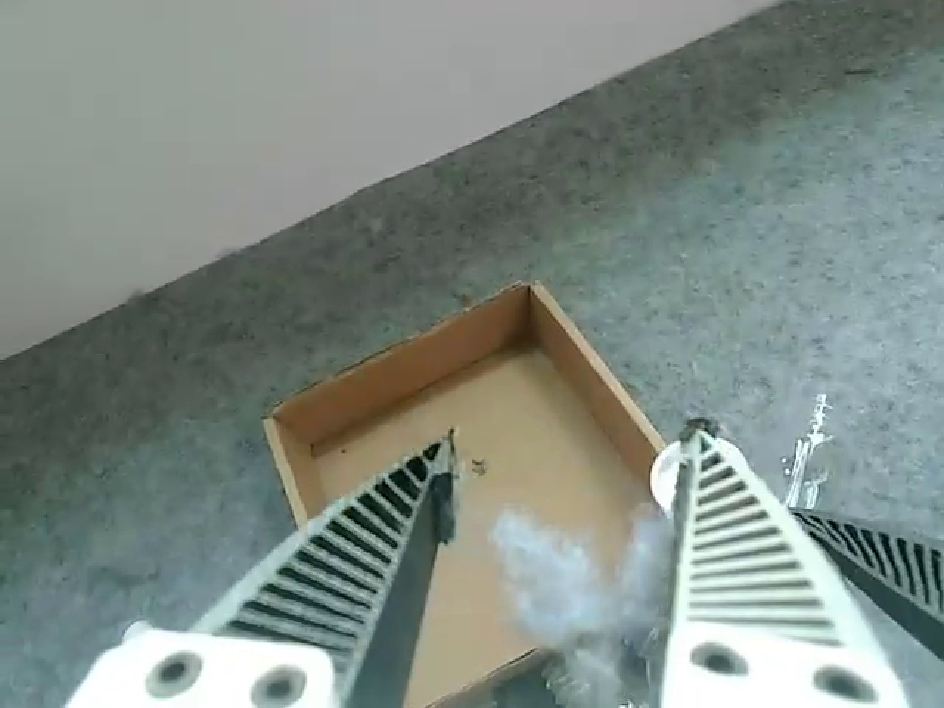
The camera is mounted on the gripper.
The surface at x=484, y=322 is 19 millimetres above the floor.
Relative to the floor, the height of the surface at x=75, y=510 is 0 millimetres.
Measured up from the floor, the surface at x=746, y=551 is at 197 millimetres.
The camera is 293 millimetres above the floor.
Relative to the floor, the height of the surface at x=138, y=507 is 0 millimetres.
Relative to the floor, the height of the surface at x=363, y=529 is 192 millimetres.
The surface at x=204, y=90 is 68 millimetres above the floor.
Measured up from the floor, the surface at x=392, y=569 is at 196 millimetres.
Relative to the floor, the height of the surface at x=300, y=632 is 207 millimetres.
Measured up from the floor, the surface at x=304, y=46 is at 66 millimetres.
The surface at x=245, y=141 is 28 millimetres above the floor.
